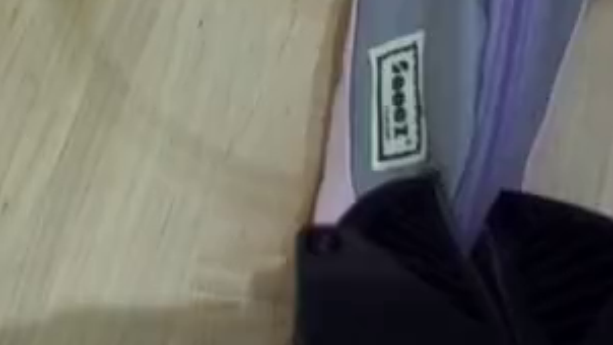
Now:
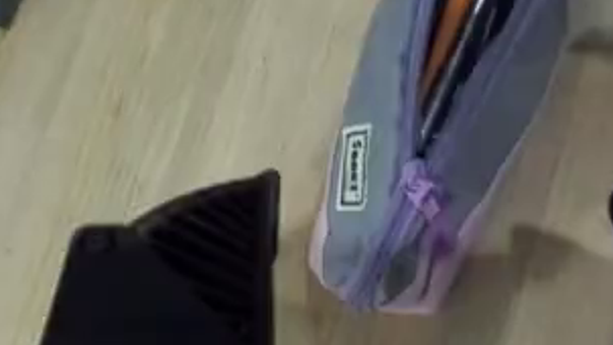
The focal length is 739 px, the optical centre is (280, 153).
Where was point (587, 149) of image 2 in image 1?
out of view
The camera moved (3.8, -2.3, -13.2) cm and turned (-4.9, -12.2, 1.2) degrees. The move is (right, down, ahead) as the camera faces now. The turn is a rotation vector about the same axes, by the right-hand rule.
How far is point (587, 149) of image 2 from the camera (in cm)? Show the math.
Match in image 1: out of view, so can't triangulate
Depth: about 37.9 cm
